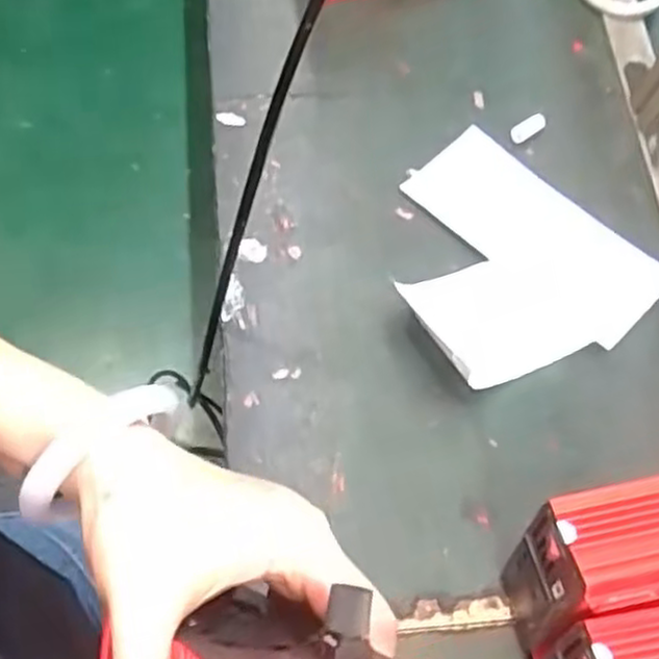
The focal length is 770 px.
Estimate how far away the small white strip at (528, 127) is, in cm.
71.6
